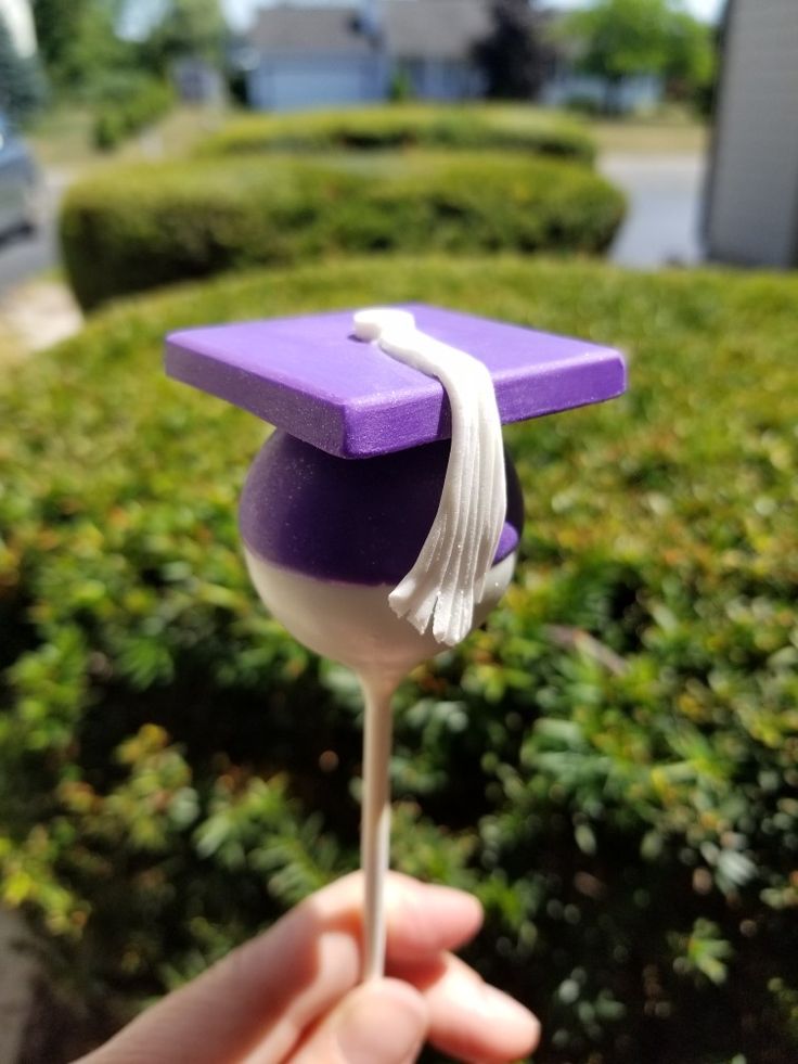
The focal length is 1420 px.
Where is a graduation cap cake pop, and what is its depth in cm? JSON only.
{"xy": [383, 488], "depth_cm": 19.8}
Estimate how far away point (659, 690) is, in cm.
27.8
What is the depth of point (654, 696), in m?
0.277
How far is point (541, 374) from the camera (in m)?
0.196
